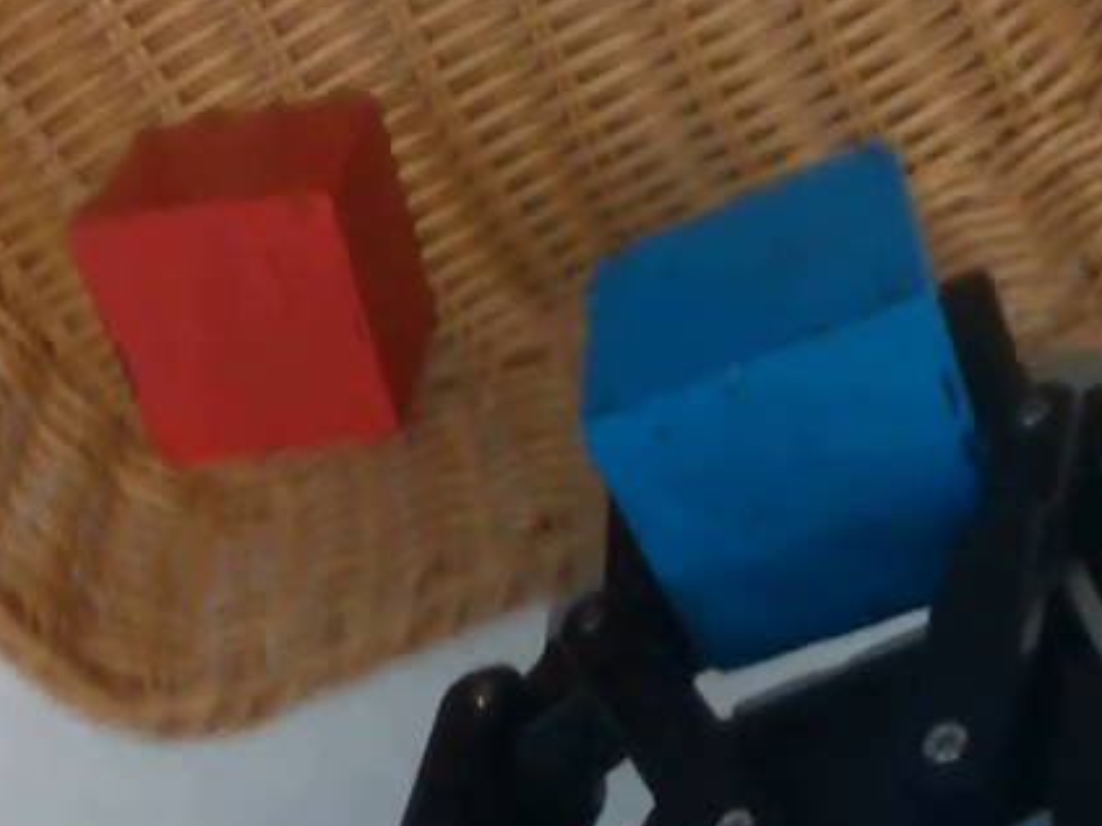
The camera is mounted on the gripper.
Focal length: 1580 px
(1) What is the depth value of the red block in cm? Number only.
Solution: 28.4
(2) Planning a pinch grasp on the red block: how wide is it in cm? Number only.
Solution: 6.6
